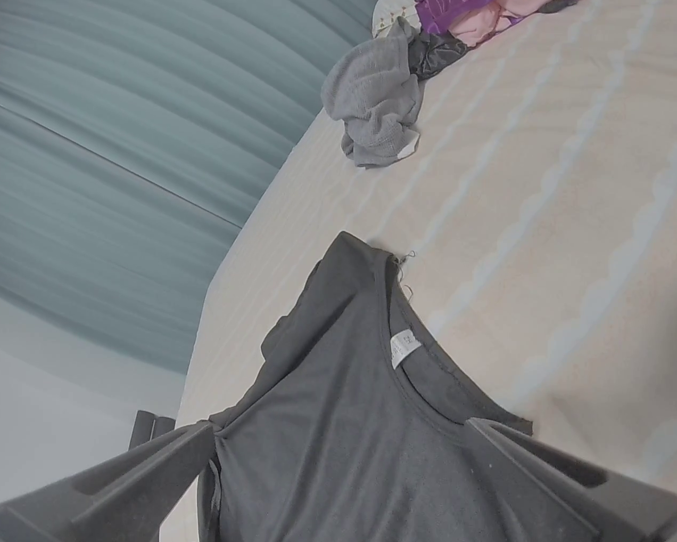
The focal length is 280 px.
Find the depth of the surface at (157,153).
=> Approximately 1.28 m.
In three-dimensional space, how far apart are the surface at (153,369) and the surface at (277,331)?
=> About 2.51 m.
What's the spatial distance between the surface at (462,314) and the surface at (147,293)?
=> That's roughly 2.15 m.
